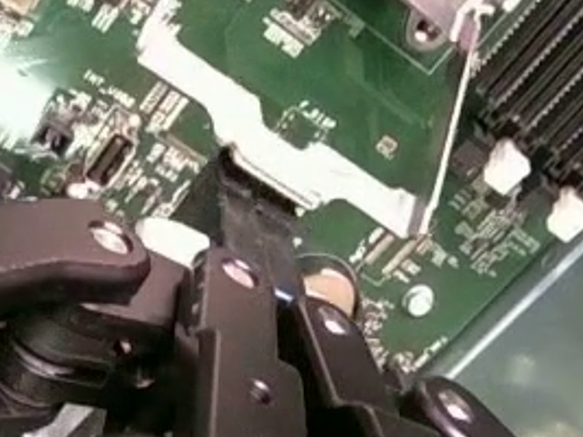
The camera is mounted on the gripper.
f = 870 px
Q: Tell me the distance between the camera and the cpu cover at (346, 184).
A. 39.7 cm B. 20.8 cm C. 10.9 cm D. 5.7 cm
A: B. 20.8 cm
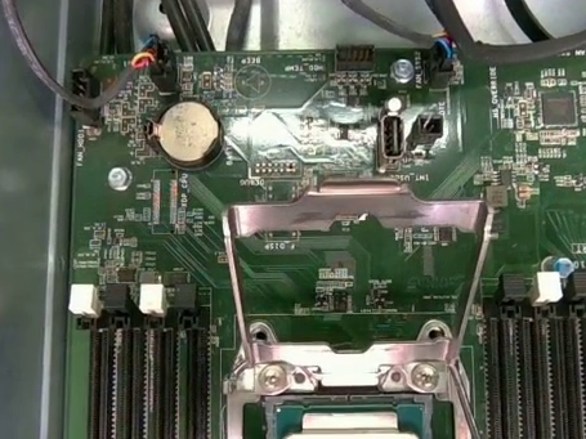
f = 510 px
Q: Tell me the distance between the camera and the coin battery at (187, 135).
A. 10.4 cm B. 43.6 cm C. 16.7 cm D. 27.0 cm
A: C. 16.7 cm
